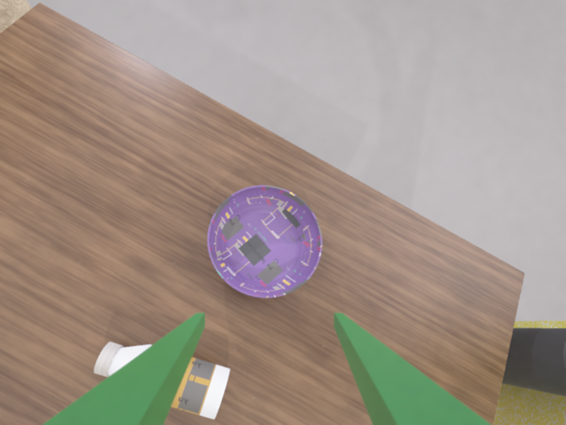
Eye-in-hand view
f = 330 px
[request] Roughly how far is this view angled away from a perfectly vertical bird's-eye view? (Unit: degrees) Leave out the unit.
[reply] 21
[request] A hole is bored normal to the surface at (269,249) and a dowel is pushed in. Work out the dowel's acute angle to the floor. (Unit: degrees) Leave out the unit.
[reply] 90
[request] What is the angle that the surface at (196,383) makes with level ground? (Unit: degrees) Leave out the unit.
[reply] 13
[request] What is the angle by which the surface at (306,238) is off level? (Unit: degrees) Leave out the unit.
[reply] 50
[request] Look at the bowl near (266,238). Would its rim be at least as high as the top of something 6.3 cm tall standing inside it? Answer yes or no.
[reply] no
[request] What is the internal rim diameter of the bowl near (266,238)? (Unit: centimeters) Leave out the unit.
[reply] 13.0
